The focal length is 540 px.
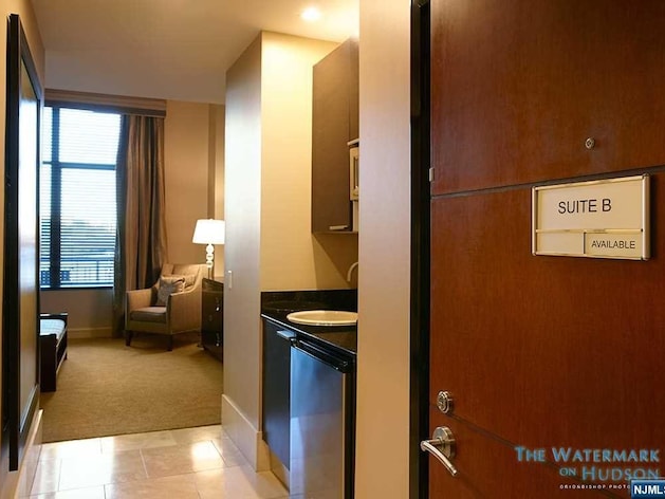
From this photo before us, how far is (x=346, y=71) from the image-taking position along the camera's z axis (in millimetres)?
2832

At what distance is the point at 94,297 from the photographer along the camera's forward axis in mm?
7097

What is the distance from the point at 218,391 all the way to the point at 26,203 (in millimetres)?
2644

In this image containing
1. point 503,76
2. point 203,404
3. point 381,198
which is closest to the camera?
point 503,76

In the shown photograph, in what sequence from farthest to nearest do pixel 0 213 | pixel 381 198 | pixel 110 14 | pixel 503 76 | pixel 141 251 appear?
pixel 141 251
pixel 110 14
pixel 0 213
pixel 381 198
pixel 503 76

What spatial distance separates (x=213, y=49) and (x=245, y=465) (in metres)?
2.57

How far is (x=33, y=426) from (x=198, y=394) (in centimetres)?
165

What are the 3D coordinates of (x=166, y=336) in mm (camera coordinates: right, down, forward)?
(-2079, 1093, 6752)

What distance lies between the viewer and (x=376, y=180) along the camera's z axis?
165 centimetres

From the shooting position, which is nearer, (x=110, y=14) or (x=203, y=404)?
(x=110, y=14)

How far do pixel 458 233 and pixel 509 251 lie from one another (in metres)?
0.17

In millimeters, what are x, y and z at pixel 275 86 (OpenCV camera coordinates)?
(-334, -954, 3149)

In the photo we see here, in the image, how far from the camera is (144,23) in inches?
119

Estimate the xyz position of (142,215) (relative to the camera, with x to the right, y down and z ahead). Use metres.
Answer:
(-2.52, -0.45, 7.14)

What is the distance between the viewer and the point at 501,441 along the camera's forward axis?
3.34 feet

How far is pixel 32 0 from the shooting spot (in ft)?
9.01

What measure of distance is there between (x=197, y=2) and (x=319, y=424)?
7.02ft

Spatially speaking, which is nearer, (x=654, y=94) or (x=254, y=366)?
(x=654, y=94)

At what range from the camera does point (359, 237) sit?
178 cm

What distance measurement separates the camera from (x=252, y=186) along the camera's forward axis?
130 inches

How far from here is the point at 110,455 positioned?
334cm

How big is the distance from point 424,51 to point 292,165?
190cm
